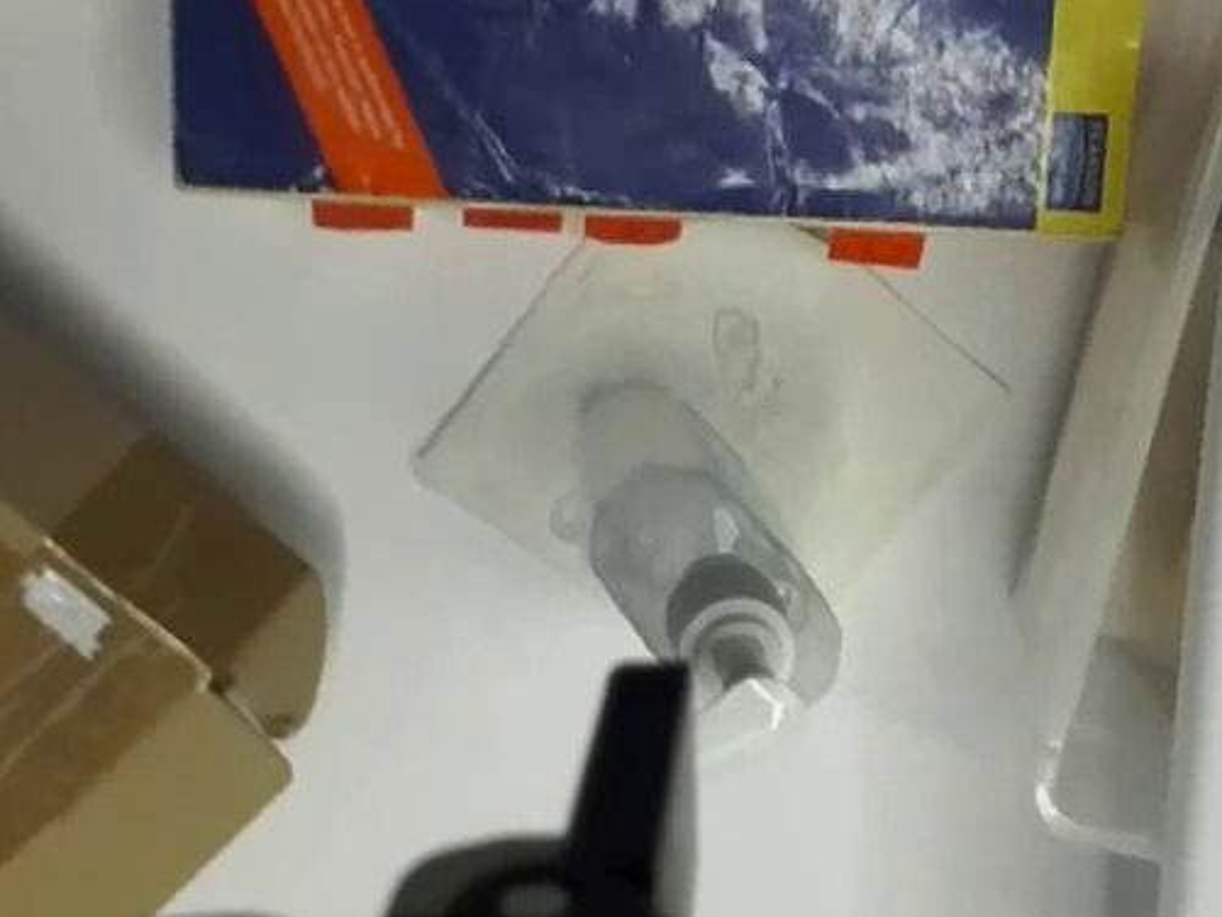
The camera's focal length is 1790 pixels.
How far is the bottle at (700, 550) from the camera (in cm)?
44.2
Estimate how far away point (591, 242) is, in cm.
50.2
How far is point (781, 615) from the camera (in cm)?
39.4
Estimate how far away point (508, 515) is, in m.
0.520
